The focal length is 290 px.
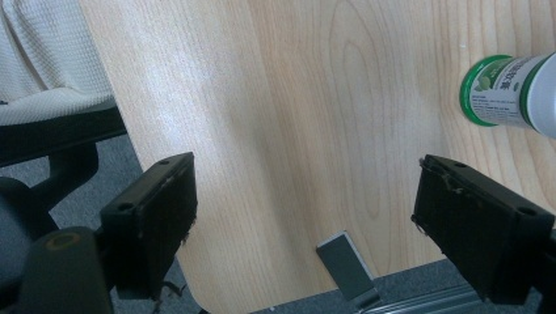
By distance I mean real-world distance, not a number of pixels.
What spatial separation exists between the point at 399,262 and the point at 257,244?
0.09 meters

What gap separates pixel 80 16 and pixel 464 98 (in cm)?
23.8

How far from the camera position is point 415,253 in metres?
0.18

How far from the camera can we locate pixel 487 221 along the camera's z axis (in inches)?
2.64

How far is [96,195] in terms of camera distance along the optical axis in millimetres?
839

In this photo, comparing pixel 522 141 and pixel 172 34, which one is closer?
pixel 172 34

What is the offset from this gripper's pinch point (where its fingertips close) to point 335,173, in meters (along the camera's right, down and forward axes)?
(0.024, 0.003, 0.053)

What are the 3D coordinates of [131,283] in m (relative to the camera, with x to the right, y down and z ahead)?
(-0.035, 0.030, 0.067)

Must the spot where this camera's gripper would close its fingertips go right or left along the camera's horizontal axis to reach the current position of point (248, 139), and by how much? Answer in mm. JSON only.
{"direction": "left", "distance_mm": 25}

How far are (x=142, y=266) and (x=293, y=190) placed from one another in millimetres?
108

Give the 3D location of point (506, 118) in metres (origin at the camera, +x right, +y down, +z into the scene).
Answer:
(0.111, -0.019, 0.137)

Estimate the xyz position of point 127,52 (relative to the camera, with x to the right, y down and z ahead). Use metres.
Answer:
(-0.075, -0.052, 0.142)

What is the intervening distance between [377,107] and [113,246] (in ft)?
0.46

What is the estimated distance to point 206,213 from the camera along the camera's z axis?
0.17 m

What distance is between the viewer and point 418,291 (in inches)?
36.25

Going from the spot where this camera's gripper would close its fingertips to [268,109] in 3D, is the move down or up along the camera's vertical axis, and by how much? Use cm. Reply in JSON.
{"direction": "up", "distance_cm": 3.2}

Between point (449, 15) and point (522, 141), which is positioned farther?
point (522, 141)

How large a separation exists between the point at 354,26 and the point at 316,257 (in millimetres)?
135

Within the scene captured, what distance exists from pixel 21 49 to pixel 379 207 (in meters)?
0.26

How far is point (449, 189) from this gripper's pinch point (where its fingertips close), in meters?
0.05

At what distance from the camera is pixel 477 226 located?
0.229ft

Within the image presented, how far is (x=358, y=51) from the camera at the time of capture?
151 mm

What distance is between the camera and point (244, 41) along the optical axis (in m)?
0.14

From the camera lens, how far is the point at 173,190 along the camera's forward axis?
0.08 meters
